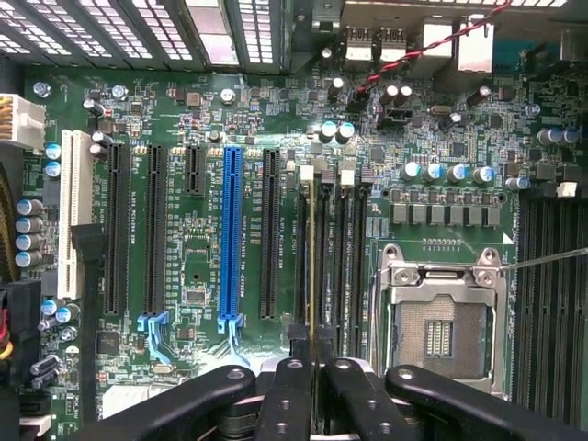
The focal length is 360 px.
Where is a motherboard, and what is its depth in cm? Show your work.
Location: (264, 206)
Opposite edges: (29, 253), (517, 248)
Size in the image = √((517 - 29)² + (253 - 248)²) = 488 px
Actual size ≈ 27.0 cm
Depth = focal length × actual size / size in the image = 360 × 27.0 / 488 = 19.9 cm
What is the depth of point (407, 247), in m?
0.202
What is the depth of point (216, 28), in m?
0.156
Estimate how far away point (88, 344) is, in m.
0.192
